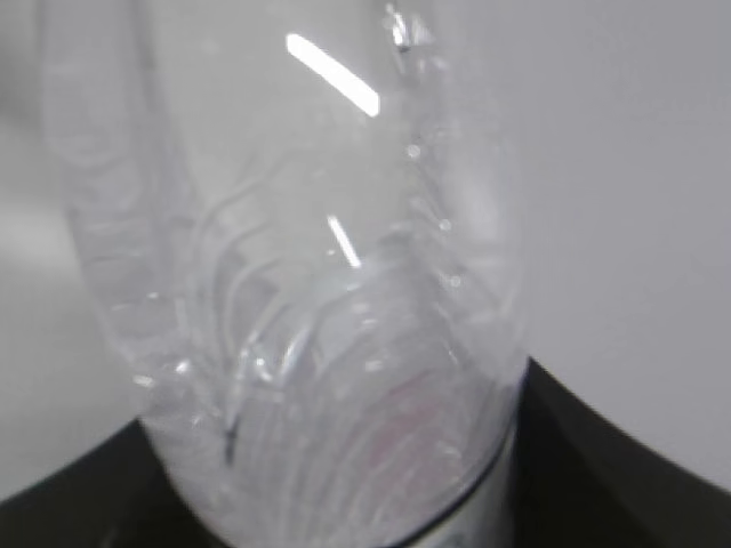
- pixel [547, 50] z distance from camera (millimetres): 310
- pixel [711, 362] z distance from camera (millimetres): 263
- pixel [613, 273] → pixel [525, 109] length (millimetres): 100
- viewer distance to pixel [613, 273] (millimetres): 286
- pixel [37, 448] vs pixel [525, 109] nearer: pixel [37, 448]
- pixel [11, 210] depth estimate (millimetres): 215
